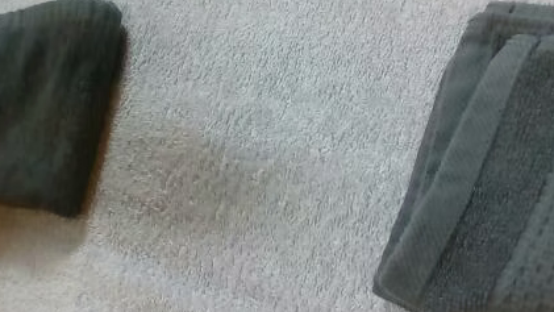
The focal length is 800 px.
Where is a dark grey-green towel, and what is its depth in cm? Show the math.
Pixel: (41, 63)
Endpoints: (4, 203), (53, 1)
Apparent size = √((53 − 4)² + (203 − 1)²) = 208 px
Actual size ≈ 14.7 cm
Depth = focal length × actual size ÷ apparent size = 800 × 14.7 ÷ 208 = 56.5 cm
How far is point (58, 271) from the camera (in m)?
0.517
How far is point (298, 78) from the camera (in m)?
0.462
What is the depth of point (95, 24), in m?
0.522
